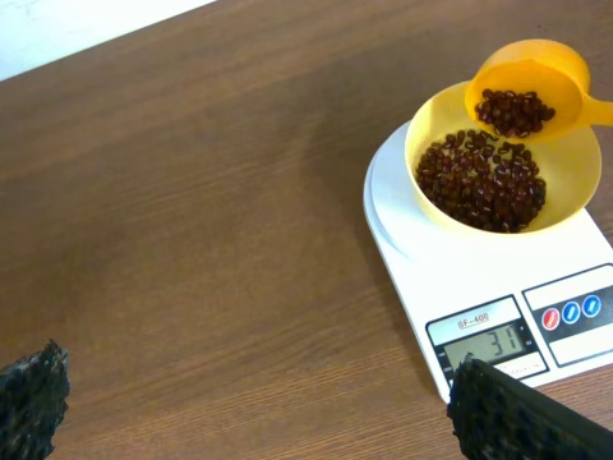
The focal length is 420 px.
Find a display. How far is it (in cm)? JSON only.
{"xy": [497, 344], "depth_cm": 29.2}
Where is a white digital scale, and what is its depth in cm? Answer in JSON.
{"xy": [534, 304], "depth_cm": 29.5}
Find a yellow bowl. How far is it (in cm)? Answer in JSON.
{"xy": [565, 155], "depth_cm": 28.5}
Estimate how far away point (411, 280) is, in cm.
31.3
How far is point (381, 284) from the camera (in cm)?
34.0
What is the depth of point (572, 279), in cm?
29.5
